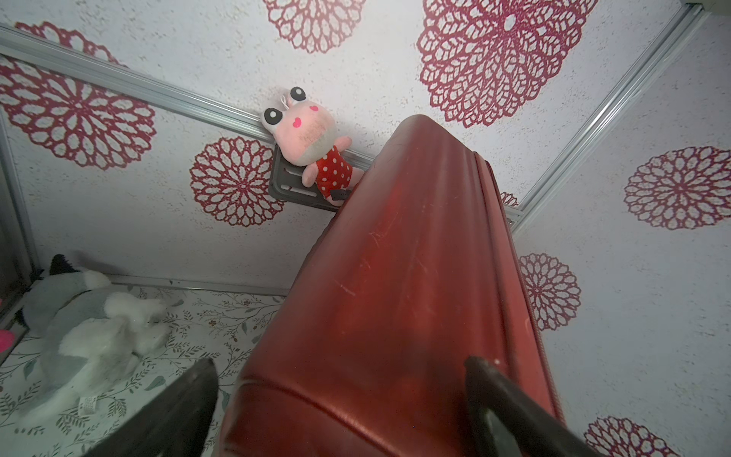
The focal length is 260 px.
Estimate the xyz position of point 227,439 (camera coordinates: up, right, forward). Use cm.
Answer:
(-6.2, -3.7, 7.9)

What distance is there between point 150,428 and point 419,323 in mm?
97

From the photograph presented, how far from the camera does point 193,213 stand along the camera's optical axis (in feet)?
1.839

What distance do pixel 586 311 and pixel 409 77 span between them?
69.6 centimetres

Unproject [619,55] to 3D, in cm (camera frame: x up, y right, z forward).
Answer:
(36.2, 61.7, 57.8)

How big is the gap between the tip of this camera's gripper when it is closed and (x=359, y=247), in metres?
0.054

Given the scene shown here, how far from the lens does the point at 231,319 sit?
59.9cm

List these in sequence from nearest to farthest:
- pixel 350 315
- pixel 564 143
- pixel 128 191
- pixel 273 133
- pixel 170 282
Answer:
pixel 350 315 → pixel 273 133 → pixel 128 191 → pixel 170 282 → pixel 564 143

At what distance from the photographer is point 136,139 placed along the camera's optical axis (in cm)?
45.7

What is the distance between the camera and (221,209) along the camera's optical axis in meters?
0.571

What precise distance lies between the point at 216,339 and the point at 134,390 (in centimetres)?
14.5

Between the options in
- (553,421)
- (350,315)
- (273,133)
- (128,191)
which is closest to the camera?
(553,421)

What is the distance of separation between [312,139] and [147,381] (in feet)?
1.597

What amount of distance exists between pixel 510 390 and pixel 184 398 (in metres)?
0.095

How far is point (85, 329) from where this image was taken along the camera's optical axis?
37.6 centimetres

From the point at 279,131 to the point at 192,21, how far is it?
0.644 feet

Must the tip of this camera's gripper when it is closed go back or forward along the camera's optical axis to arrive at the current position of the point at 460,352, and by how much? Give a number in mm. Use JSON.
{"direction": "forward", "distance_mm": 20}

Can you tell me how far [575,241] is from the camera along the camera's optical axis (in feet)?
2.259

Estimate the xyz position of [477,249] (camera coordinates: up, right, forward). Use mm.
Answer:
(-14, 87, 170)

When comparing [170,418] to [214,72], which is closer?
[170,418]

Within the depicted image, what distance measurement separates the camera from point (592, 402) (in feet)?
2.005

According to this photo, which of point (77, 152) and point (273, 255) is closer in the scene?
point (77, 152)

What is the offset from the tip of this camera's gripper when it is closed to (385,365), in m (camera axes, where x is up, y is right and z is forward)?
(0.001, 0.014, 0.003)

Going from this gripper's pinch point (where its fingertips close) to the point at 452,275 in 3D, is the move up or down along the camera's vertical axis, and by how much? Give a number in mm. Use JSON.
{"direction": "up", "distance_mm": 24}

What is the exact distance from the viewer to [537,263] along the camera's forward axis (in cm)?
76.3

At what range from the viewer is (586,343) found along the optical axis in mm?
638

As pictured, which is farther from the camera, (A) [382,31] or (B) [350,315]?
(A) [382,31]
